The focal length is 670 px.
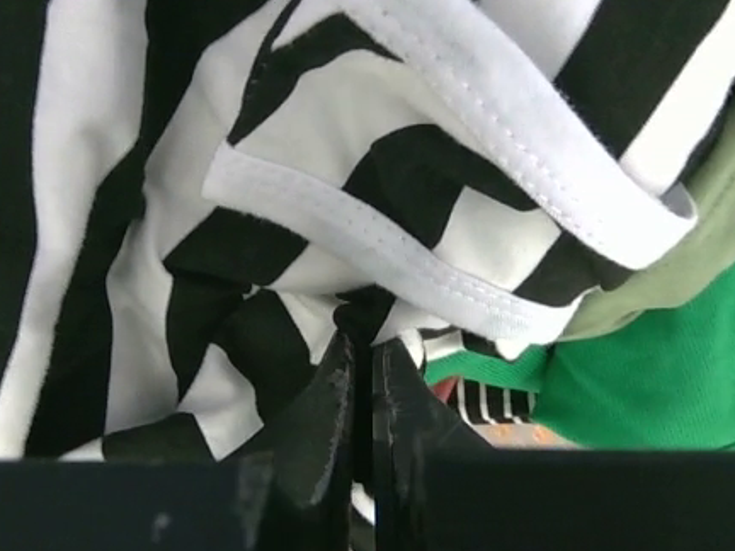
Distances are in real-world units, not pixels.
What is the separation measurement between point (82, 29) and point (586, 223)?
0.282 ft

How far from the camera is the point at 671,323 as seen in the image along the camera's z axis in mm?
217

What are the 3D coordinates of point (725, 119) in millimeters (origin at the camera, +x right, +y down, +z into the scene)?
(68, -30, 125)

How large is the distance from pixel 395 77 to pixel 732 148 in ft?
0.239

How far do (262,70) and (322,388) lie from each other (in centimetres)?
5.0

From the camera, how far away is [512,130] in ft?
0.315

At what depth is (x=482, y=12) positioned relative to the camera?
3.60 inches

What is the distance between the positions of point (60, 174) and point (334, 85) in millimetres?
48

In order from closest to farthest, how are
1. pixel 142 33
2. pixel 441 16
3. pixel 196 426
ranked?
pixel 441 16
pixel 142 33
pixel 196 426

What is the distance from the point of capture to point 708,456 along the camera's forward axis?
3.4 centimetres

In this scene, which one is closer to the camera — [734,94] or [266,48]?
[266,48]

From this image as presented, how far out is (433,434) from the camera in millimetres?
87

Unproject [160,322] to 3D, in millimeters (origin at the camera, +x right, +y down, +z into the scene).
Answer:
(-43, 10, 139)

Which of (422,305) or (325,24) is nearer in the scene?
(325,24)

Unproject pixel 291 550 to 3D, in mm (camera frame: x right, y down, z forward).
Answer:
(-5, 18, 44)

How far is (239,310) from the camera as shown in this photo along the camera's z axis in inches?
5.71

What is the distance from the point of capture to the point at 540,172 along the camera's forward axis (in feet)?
0.325

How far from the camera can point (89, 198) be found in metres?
0.116

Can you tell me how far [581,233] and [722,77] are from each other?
0.117ft

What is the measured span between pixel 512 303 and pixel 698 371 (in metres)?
0.134

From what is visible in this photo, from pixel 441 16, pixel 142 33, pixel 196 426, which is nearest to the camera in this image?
pixel 441 16

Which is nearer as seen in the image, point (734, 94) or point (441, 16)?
point (441, 16)

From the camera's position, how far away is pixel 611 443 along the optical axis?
0.224 m
